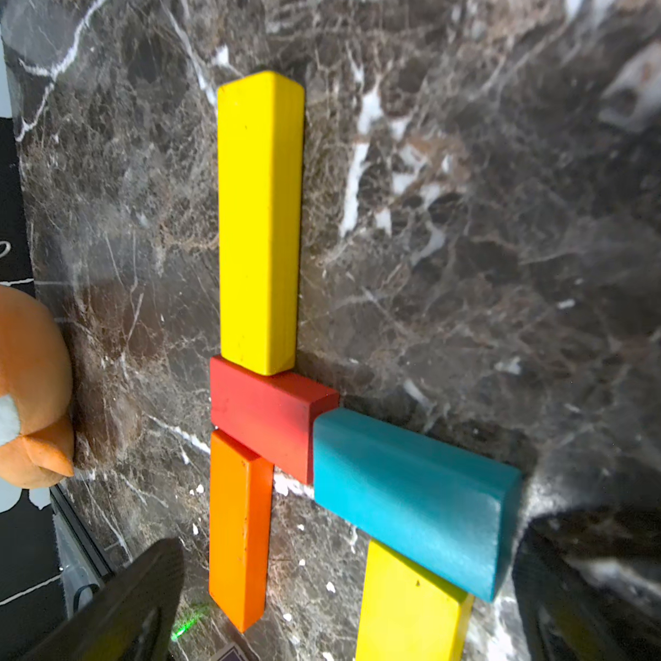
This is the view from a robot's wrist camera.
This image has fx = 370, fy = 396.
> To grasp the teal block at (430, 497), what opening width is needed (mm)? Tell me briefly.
Roughly 31 mm.
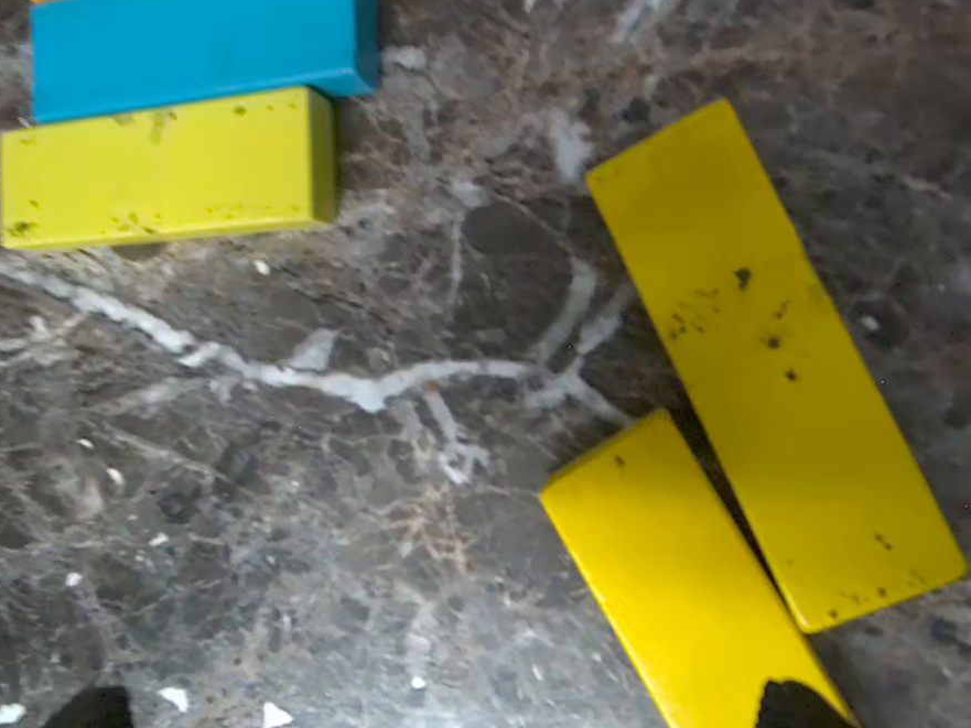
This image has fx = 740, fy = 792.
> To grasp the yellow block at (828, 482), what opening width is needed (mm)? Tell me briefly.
Roughly 30 mm.
